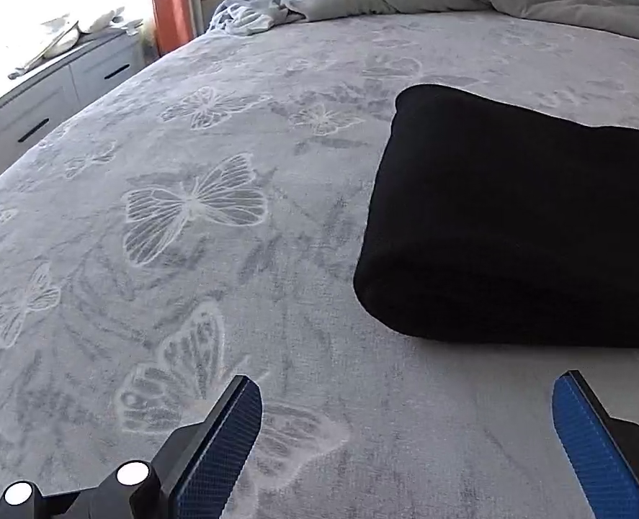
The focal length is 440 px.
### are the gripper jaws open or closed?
open

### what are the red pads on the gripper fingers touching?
pads are blue, and not touching anything

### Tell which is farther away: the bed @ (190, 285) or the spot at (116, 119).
the spot at (116, 119)

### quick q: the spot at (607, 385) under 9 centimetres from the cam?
Nope

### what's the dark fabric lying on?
It's lying on the bedspread.

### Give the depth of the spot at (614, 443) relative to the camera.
I'd say 7.2 centimetres.

